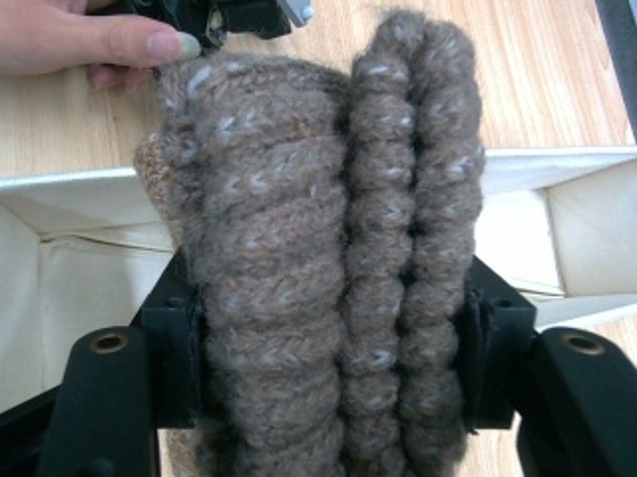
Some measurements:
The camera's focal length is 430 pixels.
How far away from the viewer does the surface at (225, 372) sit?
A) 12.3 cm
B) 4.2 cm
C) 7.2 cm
C)
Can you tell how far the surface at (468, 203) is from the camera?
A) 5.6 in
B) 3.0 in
B)
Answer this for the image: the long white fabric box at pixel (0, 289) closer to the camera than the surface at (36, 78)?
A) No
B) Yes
B)
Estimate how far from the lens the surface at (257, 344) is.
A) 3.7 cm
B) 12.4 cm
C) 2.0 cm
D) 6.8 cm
D)
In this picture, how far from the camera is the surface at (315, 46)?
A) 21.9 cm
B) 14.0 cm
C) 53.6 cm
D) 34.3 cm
D)
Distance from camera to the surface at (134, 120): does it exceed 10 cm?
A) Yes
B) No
A)
